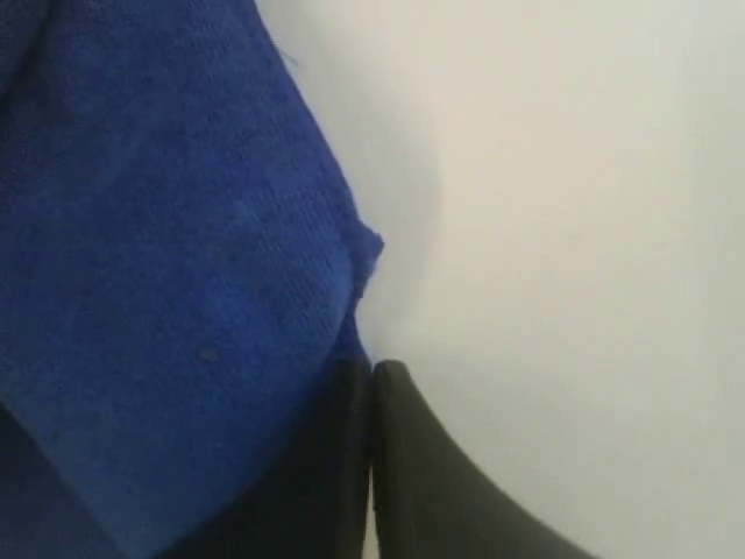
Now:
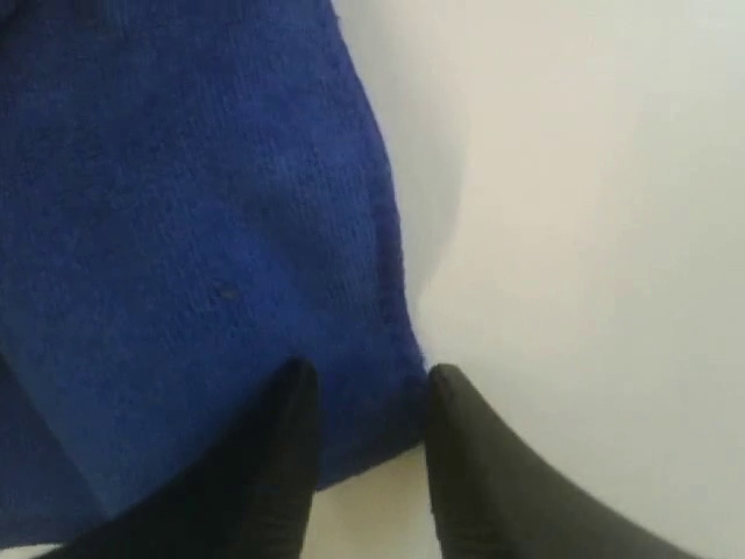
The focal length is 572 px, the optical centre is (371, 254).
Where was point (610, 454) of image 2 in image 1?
[664, 404]
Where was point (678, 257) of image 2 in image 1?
[703, 160]
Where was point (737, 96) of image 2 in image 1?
out of view
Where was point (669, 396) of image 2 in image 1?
[723, 324]
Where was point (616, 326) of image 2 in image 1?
[643, 254]
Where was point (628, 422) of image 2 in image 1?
[678, 363]
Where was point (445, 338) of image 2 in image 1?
[447, 304]
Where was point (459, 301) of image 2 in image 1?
[455, 259]
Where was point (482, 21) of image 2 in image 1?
out of view
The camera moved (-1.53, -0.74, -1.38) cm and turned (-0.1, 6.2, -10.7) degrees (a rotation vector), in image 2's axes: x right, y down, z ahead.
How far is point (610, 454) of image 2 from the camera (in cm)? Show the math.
Match in image 1: (664, 404)
Lens distortion: small
Corrected for the turn = (664, 404) rotated by (0.1, -6.2, 10.7) degrees = (559, 440)
Shift in x = 559 - 610 = -51 px
Pixels from centre = 559 - 371 = 188 px
Depth = (focal length × move right - pixels from centre × move ahead) / shift = (572 × (-1.53) - 188 × (-1.38)) / (-51) = (-875.16 - (-259.44)) / (-51) = -615.72 / (-51) = 12.1 cm
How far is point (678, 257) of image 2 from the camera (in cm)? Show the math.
Match in image 1: (703, 160)
Lens distortion: small
Corrected for the turn = (703, 160) rotated by (0.1, -6.2, 10.7) degrees = (636, 218)
Shift in x = 636 - 678 = -42 px
Pixels from centre = 636 - 371 = 265 px
Depth = (focal length × move right - pixels from centre × move ahead) / shift = (572 × (-1.53) - 265 × (-1.38)) / (-42) = (-875.16 - (-365.7)) / (-42) = -509.46 / (-42) = 12.1 cm
